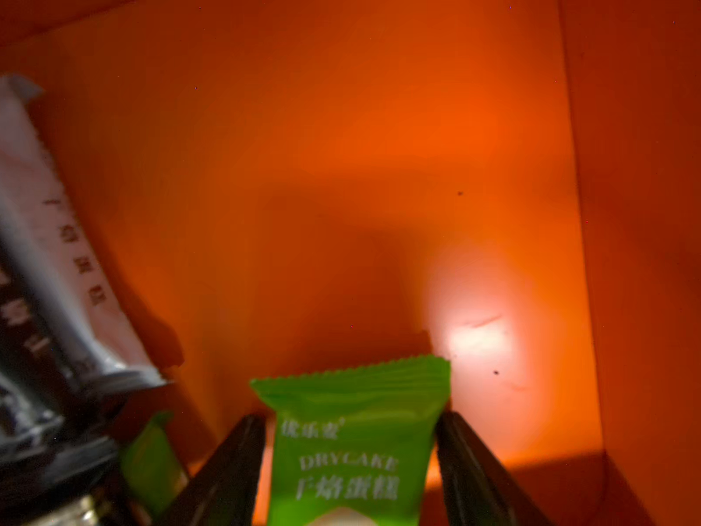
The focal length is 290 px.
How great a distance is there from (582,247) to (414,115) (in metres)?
0.058

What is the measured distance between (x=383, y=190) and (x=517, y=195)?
3.6cm

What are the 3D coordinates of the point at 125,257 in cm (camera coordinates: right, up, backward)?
(-6.3, 0.2, -8.3)

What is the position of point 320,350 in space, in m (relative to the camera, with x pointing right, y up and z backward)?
(-0.009, -0.024, -0.089)

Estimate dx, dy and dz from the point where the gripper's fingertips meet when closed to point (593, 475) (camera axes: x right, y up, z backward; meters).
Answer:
(0.080, -0.017, -0.002)

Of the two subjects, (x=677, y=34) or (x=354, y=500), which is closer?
(x=677, y=34)

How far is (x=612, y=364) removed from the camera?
0.082 m

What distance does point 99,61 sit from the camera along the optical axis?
0.072m

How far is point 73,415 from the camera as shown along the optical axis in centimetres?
7.0

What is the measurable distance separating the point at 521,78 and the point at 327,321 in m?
0.078

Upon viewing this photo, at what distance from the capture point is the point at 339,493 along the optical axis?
7.9cm

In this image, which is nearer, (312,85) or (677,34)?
(677,34)

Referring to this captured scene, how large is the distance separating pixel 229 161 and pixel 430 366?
75 mm

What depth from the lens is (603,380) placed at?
8.8cm

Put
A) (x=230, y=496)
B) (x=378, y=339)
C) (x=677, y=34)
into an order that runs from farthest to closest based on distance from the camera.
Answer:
(x=378, y=339) → (x=230, y=496) → (x=677, y=34)

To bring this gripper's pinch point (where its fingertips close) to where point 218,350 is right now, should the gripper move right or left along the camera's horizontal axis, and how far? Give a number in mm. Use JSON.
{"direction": "left", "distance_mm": 40}

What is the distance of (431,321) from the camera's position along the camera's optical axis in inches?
3.40

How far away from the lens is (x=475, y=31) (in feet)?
0.230

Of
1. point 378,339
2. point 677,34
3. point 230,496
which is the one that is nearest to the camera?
point 677,34

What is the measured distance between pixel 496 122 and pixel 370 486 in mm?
95

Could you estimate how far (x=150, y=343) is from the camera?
0.089 metres

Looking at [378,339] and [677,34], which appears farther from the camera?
[378,339]

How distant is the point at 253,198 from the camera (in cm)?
7.9

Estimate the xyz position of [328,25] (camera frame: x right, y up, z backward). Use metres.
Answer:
(-0.005, 0.053, -0.070)

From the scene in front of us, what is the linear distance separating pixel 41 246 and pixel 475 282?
110 millimetres

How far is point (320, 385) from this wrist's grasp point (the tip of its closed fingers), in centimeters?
2.4
